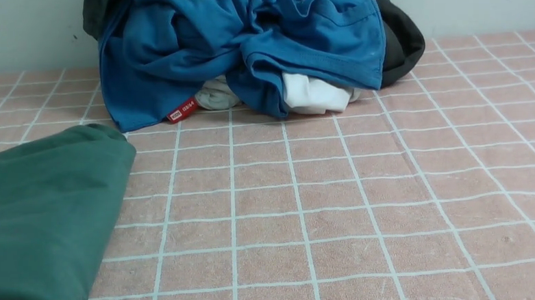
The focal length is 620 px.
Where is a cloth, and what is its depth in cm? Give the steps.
Pixel: (254, 29)
Endpoints: (100, 56), (383, 31)
Apparent size = sqrt((383 - 100)**2 + (56 - 31)**2) = 284 px
Real size ~ 26.7 cm
Distance from the camera = focal length * real size / apparent size = 620 * 26.7 / 284 = 58.3 cm
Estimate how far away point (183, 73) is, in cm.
56.3
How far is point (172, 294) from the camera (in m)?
0.38
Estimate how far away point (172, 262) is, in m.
0.41
